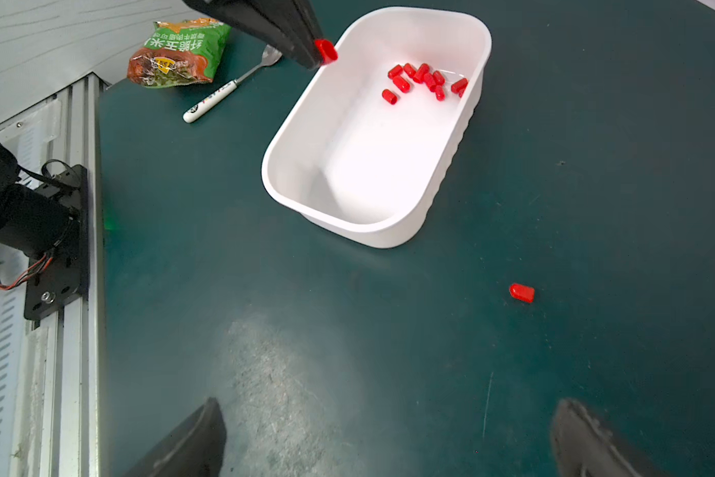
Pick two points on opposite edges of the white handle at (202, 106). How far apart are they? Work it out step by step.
Physical span ≈ 8.9 cm
Opposite edges: (184, 120), (236, 82)
Apparent span = √((236 − 184)² + (120 − 82)²) = 64 px
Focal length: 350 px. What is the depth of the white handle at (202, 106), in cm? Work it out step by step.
Distance from the camera = focal length × physical span / apparent span = 350 × 8.9 / 64 = 48.7 cm
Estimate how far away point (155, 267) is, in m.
0.39
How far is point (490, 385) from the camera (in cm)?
27.2
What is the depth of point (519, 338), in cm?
28.3
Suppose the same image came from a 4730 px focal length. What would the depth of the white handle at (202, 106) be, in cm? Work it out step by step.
Distance from the camera = focal length × physical span / apparent span = 4730 × 8.9 / 64 = 657.8 cm
